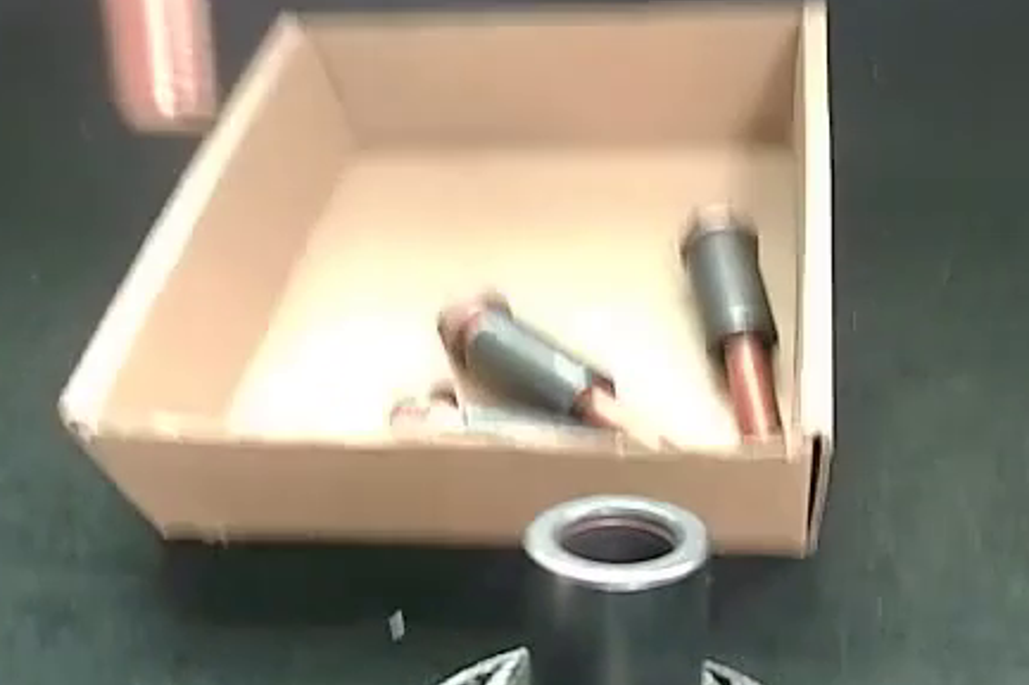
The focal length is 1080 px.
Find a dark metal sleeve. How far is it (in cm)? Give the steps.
Pixel: (611, 662)
Opposite edges: (535, 677), (699, 683)
Span in pixels = √((699 - 535)² + (683 - 677)²) = 164 px
Physical span ≈ 1.8 cm
Depth = focal length × physical span / span in pixels = 1080 × 1.8 / 164 = 11.9 cm
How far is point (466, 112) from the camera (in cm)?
32.7
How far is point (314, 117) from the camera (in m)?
0.32
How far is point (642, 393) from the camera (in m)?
0.27
